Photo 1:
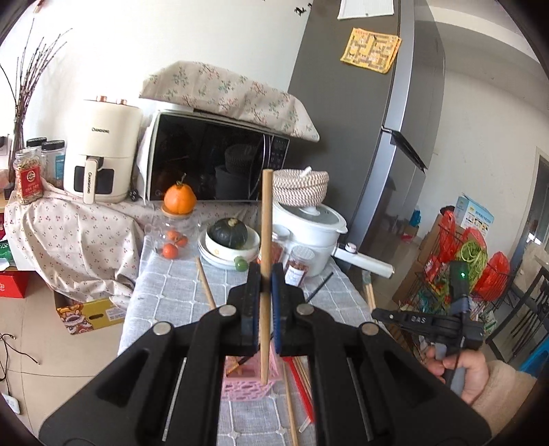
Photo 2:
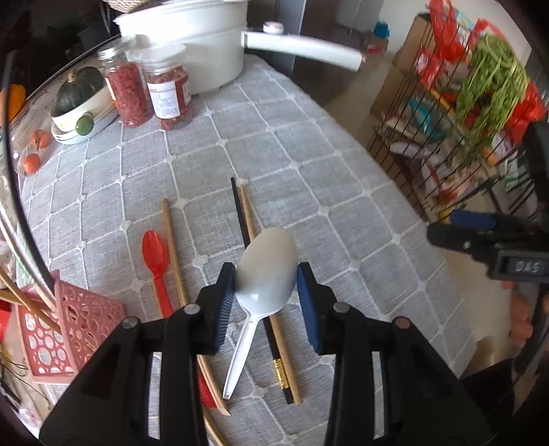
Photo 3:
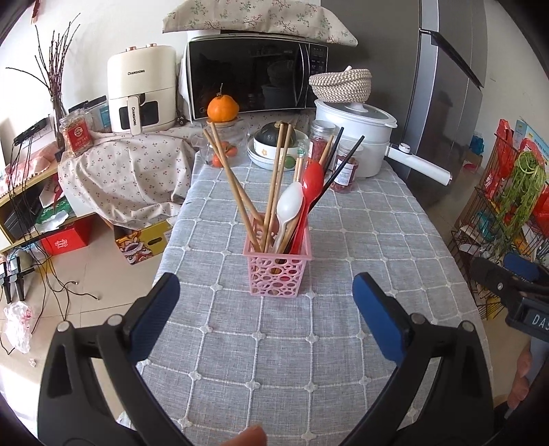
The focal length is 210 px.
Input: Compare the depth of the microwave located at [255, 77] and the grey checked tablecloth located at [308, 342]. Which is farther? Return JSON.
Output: {"answer": "microwave"}
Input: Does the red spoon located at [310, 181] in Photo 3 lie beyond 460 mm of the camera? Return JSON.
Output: {"answer": false}
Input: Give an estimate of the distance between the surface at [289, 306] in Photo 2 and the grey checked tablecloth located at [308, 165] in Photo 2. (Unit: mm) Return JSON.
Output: {"answer_mm": 174}
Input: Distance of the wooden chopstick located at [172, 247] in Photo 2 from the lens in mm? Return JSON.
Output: {"answer_mm": 199}
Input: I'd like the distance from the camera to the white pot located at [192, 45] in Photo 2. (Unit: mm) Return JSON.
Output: {"answer_mm": 211}
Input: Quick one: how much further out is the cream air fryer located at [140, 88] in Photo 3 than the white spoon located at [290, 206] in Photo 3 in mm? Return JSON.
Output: {"answer_mm": 196}
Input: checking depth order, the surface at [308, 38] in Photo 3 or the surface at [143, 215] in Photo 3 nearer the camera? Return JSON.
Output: {"answer": "surface at [308, 38] in Photo 3"}
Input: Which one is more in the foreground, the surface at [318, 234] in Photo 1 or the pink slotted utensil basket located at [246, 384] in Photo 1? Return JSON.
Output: {"answer": "pink slotted utensil basket located at [246, 384] in Photo 1"}
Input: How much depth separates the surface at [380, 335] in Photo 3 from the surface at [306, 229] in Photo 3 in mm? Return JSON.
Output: {"answer_mm": 193}
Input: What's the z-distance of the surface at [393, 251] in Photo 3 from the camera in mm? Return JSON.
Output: {"answer_mm": 360}
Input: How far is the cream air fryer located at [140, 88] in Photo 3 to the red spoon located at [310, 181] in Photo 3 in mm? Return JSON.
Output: {"answer_mm": 574}
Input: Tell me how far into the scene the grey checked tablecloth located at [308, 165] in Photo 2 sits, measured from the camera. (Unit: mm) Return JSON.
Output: {"answer_mm": 265}
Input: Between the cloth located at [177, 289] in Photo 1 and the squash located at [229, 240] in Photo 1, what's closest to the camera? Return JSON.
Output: {"answer": "cloth"}
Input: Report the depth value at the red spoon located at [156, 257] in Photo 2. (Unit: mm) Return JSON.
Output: {"answer_mm": 191}
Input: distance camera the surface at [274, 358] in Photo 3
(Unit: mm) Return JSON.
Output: {"answer_mm": 225}
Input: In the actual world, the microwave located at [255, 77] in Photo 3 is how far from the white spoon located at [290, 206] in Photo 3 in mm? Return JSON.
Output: {"answer_mm": 489}
